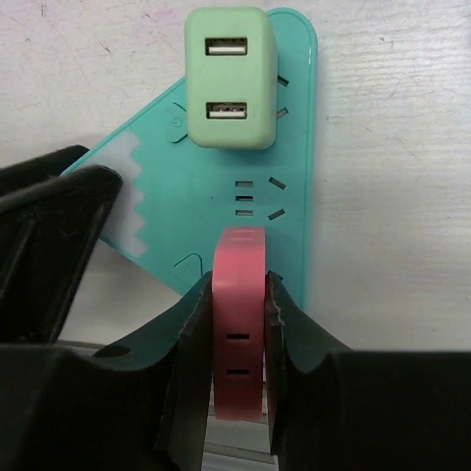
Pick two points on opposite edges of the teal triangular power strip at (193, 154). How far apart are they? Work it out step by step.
Actual size ≈ 9.7 cm
Endpoints: (89, 151), (313, 158)
Size in pixels = √((313 - 89)² + (158 - 151)²) = 224 px
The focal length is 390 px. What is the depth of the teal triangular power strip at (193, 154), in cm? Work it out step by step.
Depth = focal length × actual size / size in pixels = 390 × 9.7 / 224 = 16.9 cm
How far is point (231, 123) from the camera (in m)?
0.12
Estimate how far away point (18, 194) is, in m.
0.14
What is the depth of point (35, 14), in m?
0.21
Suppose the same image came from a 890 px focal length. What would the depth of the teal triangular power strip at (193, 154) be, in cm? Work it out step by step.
Depth = focal length × actual size / size in pixels = 890 × 9.7 / 224 = 38.5 cm
